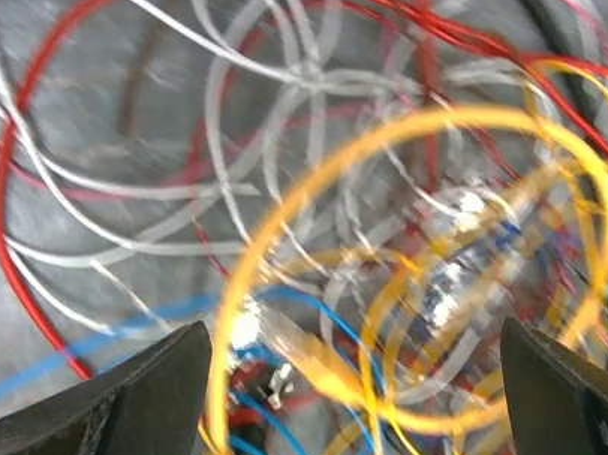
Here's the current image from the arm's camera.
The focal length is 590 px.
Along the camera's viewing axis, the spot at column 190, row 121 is 187 mm out.
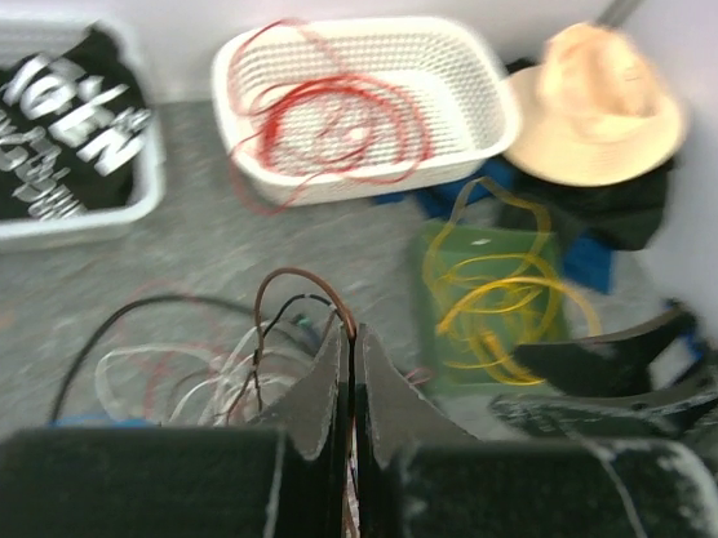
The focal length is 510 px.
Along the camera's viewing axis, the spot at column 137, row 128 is 500 mm out.
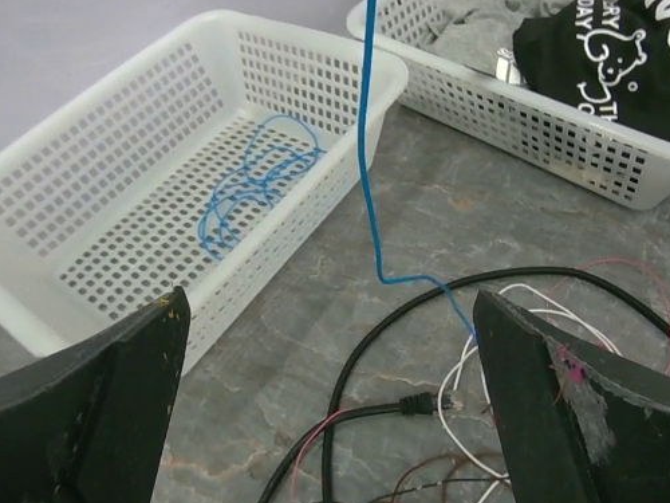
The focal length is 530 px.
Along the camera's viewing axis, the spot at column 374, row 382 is 384 mm out.
